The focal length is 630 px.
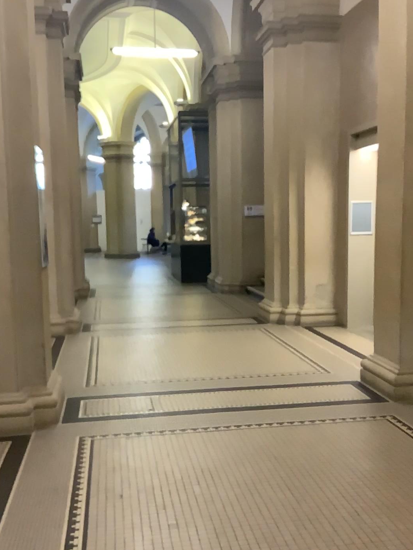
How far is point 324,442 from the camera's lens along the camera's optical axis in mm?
4234

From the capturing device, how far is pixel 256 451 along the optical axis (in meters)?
4.10

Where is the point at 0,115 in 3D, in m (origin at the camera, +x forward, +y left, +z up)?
(4.44, 1.43, 1.11)

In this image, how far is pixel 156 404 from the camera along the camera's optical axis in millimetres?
4972

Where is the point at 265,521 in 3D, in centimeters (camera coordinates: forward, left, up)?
(315, -30, -124)

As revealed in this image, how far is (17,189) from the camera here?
463 centimetres

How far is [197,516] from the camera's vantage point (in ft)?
10.6

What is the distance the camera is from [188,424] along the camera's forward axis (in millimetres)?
4626

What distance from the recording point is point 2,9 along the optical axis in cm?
444

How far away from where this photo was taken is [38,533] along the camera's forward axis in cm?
305

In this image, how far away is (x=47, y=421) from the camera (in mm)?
4699

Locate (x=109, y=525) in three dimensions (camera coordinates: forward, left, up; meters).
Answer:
(3.13, 0.48, -1.25)
